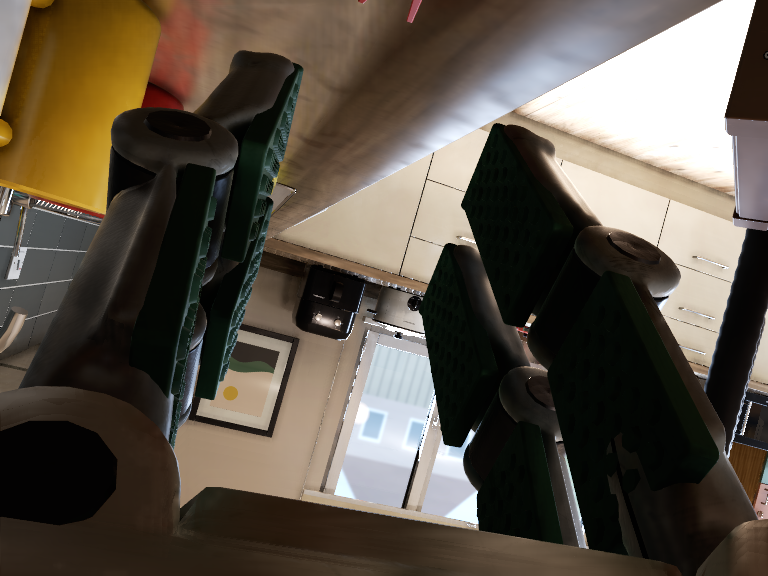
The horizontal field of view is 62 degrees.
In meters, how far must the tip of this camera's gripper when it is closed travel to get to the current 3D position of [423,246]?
2.672

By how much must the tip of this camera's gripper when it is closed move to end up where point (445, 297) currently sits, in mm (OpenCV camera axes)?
(17, 12, 12)

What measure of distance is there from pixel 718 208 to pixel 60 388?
3641 millimetres

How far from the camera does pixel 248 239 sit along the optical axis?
97 millimetres

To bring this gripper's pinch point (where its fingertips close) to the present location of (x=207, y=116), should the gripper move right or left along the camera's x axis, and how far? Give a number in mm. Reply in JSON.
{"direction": "left", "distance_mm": 22}

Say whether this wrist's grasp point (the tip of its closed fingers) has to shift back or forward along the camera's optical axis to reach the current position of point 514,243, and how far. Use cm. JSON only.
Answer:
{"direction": "back", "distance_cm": 1.9}

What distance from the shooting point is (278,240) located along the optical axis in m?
2.609

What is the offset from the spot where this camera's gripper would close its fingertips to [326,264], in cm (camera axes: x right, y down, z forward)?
(-23.7, -8.8, 253.5)

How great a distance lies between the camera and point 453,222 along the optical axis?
9.247ft

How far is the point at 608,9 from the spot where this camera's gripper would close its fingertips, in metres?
0.110

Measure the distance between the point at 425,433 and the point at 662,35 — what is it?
2331 millimetres

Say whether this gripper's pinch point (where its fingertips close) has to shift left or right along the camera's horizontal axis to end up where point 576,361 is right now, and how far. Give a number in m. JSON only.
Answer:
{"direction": "right", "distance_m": 0.030}

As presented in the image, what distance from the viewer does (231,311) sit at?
10.5 cm

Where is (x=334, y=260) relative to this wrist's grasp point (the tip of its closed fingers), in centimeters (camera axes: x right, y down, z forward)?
(-20.4, -10.5, 253.9)

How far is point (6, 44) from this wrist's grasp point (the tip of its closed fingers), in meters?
0.087

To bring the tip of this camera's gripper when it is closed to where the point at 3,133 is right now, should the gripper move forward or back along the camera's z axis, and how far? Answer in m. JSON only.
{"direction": "forward", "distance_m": 0.106}

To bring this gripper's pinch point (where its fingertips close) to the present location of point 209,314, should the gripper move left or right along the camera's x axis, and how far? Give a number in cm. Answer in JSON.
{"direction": "left", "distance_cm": 2.8}

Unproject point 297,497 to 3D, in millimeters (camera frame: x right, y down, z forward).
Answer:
(-447, 1084, 3299)

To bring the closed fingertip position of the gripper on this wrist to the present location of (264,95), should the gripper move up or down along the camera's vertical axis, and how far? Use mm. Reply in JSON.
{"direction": "up", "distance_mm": 21}

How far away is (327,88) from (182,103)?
17.2cm
